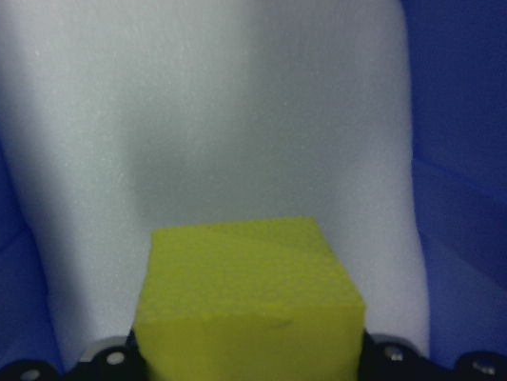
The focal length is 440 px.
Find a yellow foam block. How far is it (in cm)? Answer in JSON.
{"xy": [252, 300], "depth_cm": 11.6}
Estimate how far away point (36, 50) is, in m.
0.20
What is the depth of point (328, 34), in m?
0.20
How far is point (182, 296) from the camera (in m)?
0.12
